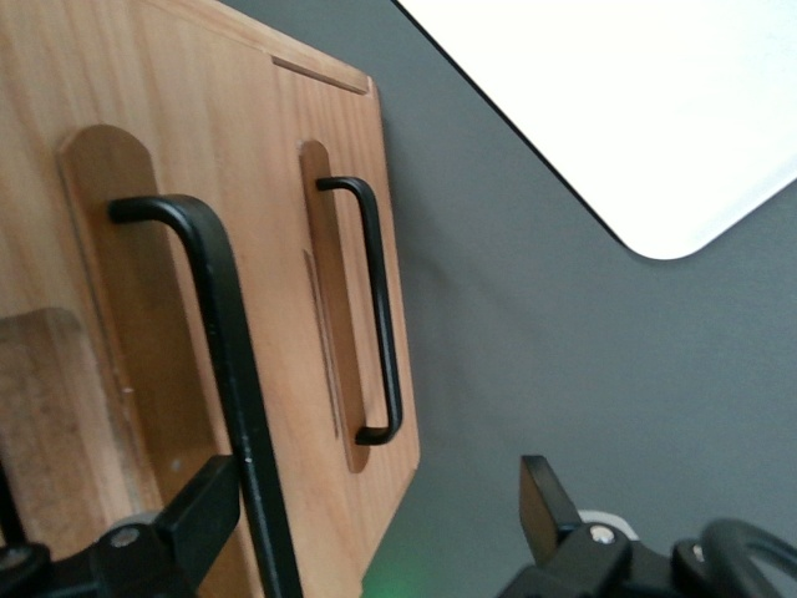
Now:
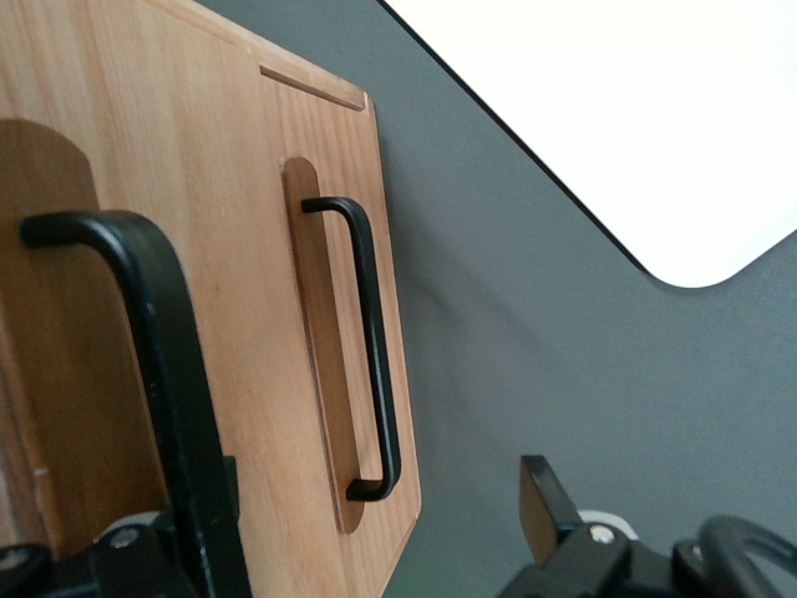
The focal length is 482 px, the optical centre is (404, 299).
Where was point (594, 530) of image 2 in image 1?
on the gripper
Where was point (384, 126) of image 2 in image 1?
[386, 109]
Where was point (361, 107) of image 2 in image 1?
[366, 91]
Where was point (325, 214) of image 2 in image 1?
[336, 193]
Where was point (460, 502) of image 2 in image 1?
[454, 455]
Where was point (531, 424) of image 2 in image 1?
[519, 383]
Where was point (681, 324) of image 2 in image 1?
[655, 292]
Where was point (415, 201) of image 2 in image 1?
[415, 179]
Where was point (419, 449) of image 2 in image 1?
[417, 407]
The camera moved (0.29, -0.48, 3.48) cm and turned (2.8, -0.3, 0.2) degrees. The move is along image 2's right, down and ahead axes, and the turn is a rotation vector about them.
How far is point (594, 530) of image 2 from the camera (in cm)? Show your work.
Match in image 1: it moves with the camera, so can't triangulate
Estimated depth ~ 9.6 cm
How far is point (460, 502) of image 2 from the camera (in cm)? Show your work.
Match in image 1: (454, 455)
Lens distortion: small
Corrected for the turn = (454, 455) rotated by (-2.8, 0.3, -0.2) degrees = (458, 481)
Disparity in y = 481 - 502 = -21 px
Pixels from centre = 481 - 299 = 182 px
Depth = (focal length * move down - pixels from centre * move ahead) / disparity = (482 * (-0.48) - 182 * 3.48) / (-21) = (-231.36 - 633.36) / (-21) = -864.72 / (-21) = 41.2 cm
